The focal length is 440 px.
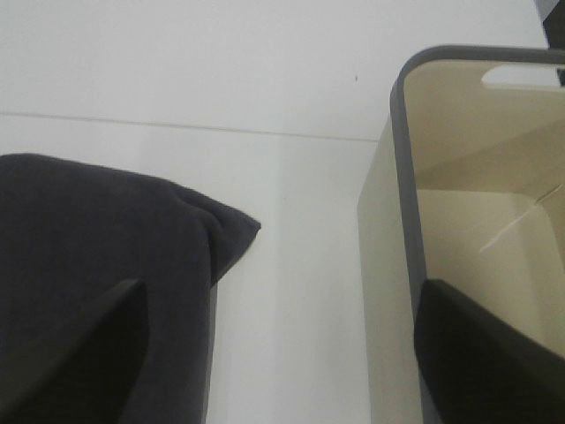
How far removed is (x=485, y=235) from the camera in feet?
1.599

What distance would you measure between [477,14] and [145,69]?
0.466 m

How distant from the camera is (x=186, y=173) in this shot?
19.45 inches

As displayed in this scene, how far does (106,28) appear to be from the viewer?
1.875 ft

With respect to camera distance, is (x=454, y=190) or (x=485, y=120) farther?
(x=454, y=190)

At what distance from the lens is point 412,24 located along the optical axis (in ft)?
2.028

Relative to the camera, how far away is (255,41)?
0.582 metres

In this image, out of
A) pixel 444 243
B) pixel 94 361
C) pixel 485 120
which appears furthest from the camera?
pixel 444 243

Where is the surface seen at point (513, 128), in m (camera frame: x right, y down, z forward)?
(0.209, -0.062, 0.404)

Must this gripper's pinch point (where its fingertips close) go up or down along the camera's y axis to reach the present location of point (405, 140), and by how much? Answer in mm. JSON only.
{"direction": "up", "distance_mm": 69}

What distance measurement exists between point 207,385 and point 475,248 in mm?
309

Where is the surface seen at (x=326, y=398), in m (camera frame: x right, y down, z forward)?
(0.040, 0.186, 0.410)

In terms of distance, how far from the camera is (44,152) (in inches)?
19.35

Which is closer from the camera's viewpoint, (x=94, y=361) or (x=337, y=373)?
(x=94, y=361)

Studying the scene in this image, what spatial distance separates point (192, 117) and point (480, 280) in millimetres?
368

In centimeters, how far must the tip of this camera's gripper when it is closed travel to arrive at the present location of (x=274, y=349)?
32.5

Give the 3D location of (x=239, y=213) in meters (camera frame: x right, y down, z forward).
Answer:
(-0.046, 0.018, 0.471)

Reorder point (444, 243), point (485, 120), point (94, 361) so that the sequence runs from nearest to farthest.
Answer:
point (94, 361) < point (485, 120) < point (444, 243)

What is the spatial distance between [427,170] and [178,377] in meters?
0.320

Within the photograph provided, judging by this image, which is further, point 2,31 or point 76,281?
point 2,31

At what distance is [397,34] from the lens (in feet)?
1.993

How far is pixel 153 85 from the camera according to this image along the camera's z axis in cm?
53.9

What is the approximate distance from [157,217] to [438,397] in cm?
38.6

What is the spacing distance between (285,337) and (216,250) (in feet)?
0.361

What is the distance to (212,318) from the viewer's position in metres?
0.430

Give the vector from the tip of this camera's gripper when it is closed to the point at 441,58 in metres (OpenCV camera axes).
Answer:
(0.119, -0.134, 0.212)

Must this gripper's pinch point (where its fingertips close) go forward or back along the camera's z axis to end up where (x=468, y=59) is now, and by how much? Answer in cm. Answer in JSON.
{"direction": "forward", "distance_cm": 21.4}
